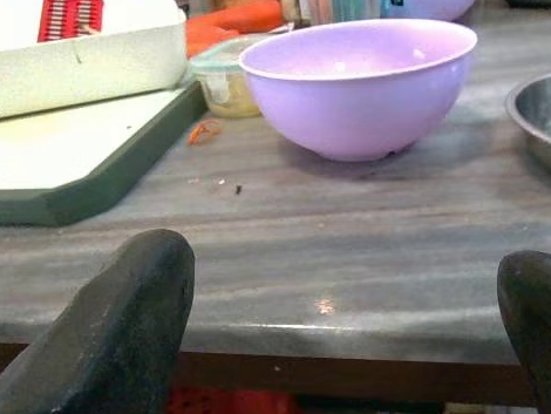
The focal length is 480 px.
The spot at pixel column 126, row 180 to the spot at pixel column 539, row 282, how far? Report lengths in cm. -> 26.7cm
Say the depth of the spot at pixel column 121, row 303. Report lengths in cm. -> 7.1cm
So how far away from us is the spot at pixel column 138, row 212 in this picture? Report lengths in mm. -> 280mm
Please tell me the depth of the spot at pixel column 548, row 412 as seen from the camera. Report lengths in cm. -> 7.6cm
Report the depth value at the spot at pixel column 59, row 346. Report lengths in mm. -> 64mm
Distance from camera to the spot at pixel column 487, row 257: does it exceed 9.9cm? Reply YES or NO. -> YES
